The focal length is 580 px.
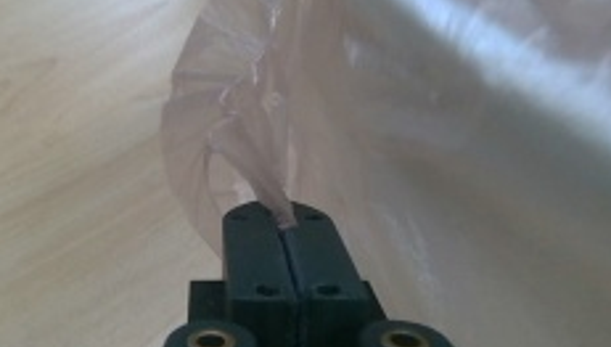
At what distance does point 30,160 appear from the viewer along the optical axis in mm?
241

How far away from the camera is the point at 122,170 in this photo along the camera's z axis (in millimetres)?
244

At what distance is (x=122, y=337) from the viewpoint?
0.20 meters

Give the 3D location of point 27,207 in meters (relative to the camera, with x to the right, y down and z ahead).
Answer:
(-0.116, 0.014, 0.226)

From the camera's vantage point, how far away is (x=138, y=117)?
26.3cm

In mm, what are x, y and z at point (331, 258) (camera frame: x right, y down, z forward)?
(4, 13, 91)

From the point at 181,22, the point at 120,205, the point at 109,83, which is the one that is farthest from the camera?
the point at 181,22

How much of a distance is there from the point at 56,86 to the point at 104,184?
0.07m

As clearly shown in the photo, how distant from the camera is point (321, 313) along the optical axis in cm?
7.9

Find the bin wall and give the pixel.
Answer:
(577,165)

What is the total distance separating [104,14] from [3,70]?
0.06m

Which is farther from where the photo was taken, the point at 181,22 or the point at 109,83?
the point at 181,22

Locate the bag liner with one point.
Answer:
(234, 125)

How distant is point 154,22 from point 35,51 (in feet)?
0.21

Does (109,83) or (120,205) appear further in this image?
(109,83)

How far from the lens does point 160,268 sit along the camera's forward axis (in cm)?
21.7

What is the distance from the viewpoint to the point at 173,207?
23.6cm

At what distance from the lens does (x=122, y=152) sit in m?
0.25
